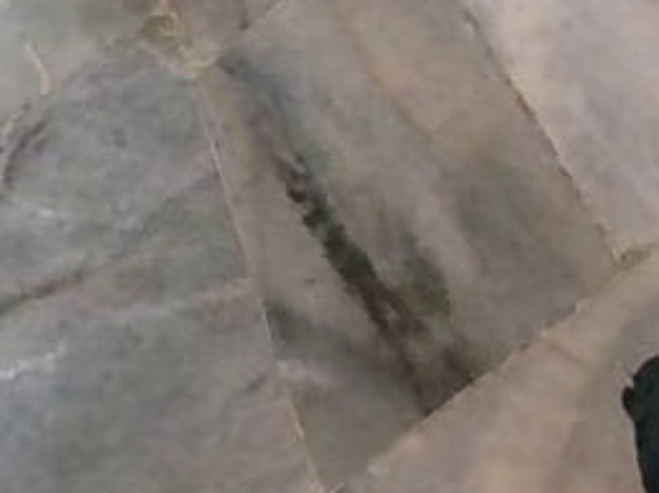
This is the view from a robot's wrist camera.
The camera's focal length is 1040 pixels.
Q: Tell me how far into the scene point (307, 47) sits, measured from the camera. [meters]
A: ~0.697 meters
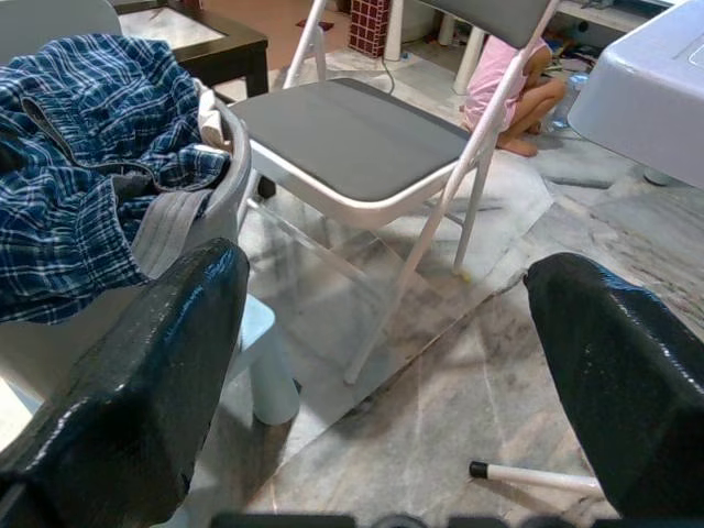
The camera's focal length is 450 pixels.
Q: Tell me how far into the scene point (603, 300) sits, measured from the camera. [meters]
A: ~0.076 meters
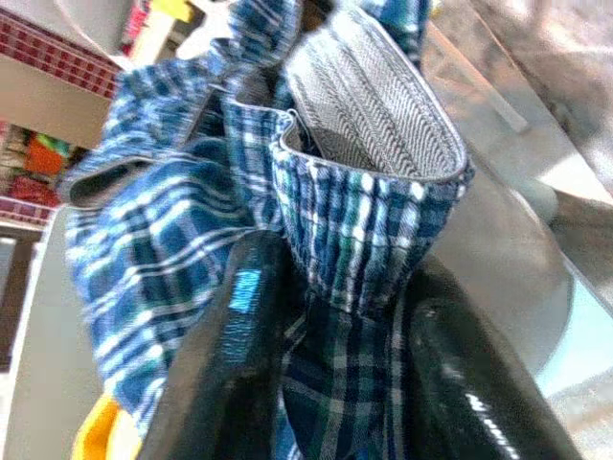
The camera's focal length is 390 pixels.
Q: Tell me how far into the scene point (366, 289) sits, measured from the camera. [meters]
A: ~0.075 meters
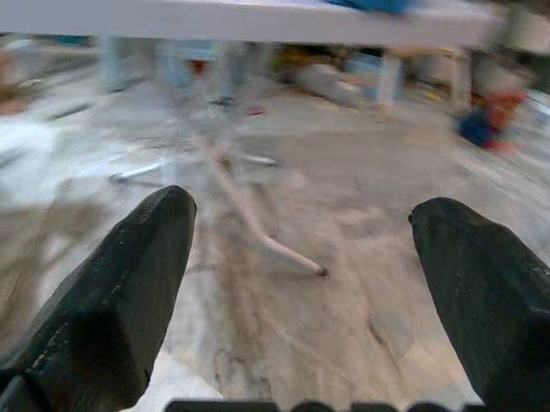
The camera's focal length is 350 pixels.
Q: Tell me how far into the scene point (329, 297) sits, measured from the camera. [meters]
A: ~0.975 meters
